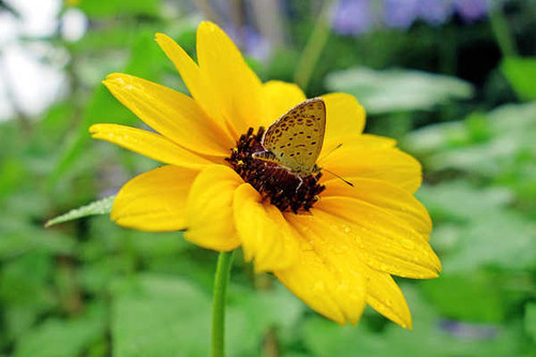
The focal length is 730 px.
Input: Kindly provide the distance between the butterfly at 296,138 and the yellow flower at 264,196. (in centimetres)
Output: 1.3
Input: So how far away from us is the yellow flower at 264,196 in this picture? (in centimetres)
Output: 14.3
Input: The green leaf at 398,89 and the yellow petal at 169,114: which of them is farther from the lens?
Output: green leaf
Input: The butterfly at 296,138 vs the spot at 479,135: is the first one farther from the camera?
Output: nope
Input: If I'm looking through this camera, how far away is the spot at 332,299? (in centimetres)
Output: 11.7
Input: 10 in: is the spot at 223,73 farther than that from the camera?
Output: nope
